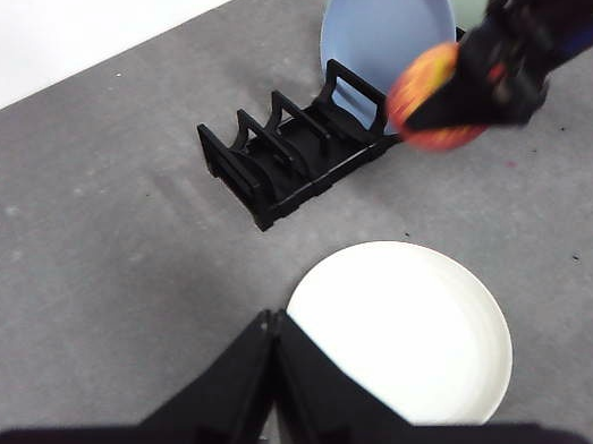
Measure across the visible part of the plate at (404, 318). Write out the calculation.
Real size ≈ 20.4 cm
Opposite edges: (324, 259), (503, 395)
Apparent size = √((503 - 324)² + (395 - 259)²) = 225 px
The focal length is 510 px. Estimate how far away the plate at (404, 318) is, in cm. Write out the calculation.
Depth = focal length × real size / apparent size = 510 × 20.4 / 225 = 46.2 cm
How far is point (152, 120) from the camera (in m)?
0.715
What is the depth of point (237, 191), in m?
0.611
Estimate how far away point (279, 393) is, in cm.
10.8
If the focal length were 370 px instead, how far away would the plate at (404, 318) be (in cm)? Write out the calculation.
Depth = focal length × real size / apparent size = 370 × 20.4 / 225 = 33.5 cm
